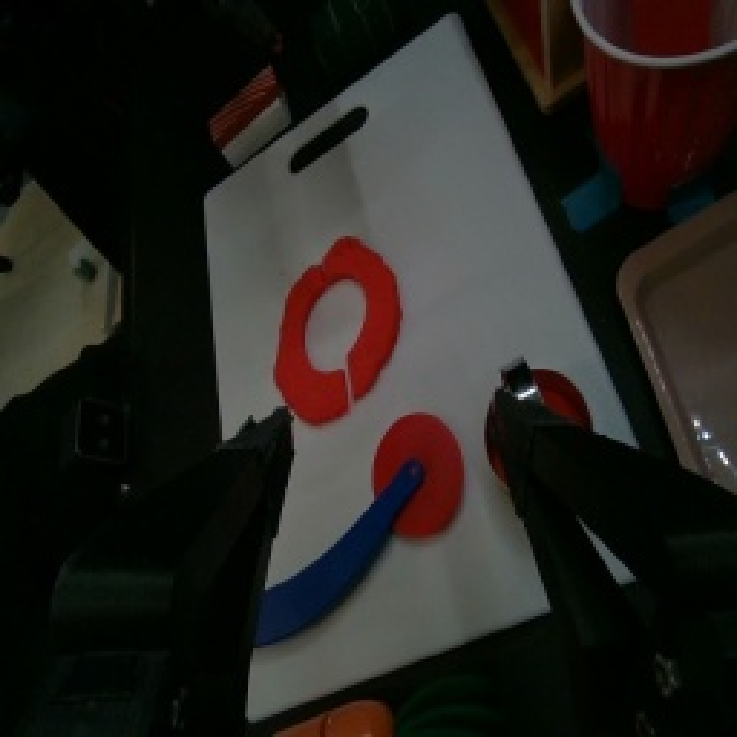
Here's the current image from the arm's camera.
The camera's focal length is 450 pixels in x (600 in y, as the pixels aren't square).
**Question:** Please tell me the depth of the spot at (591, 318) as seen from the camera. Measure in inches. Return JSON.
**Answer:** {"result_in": 10.8}

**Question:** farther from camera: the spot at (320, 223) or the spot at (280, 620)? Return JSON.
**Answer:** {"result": "spot at (320, 223)"}

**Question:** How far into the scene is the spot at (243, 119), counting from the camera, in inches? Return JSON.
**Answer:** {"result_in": 16.4}

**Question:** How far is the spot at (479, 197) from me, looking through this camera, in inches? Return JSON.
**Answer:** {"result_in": 13.0}

